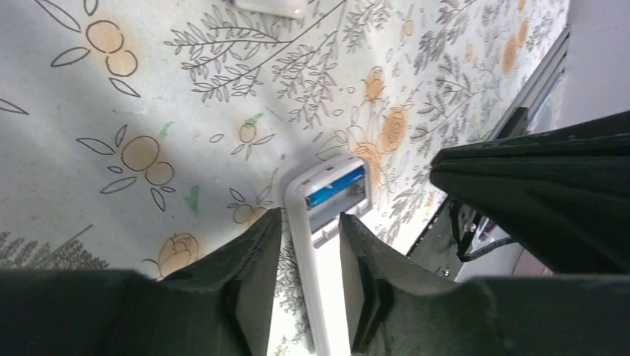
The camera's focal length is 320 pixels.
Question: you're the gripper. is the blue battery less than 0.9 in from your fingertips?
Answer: No.

